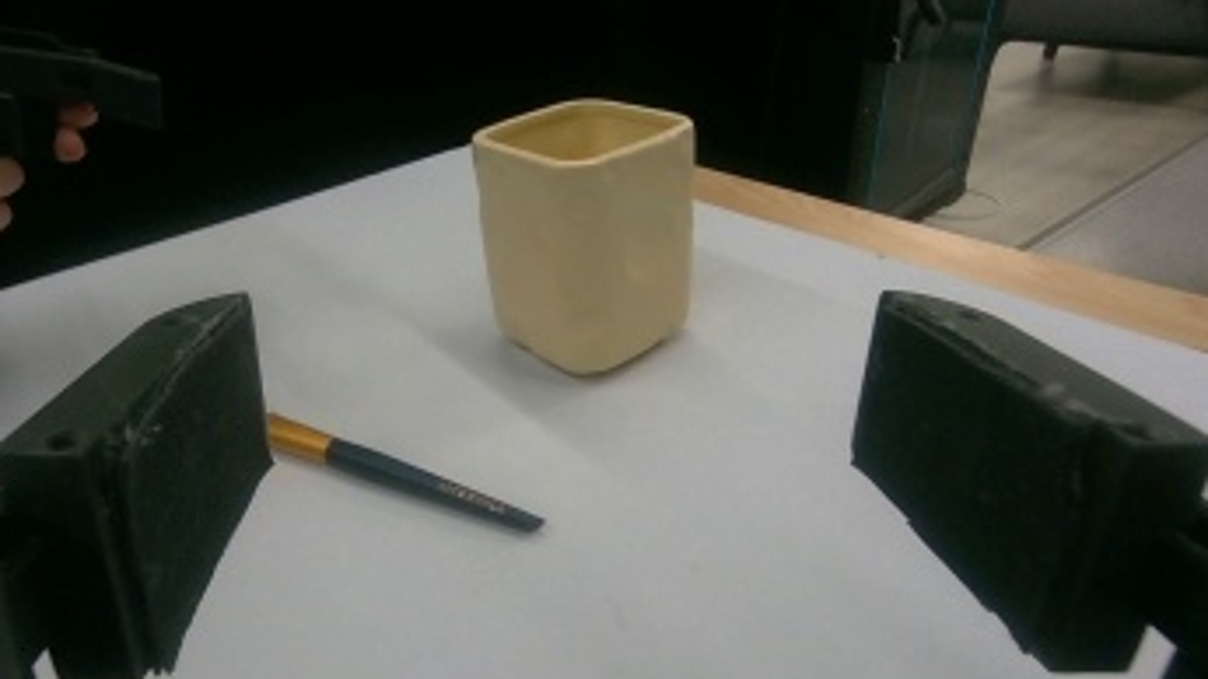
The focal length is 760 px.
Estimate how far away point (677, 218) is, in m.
0.352
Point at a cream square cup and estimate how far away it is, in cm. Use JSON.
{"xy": [540, 180], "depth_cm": 32.1}
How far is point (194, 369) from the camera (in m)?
0.086
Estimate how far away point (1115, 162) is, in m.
2.338
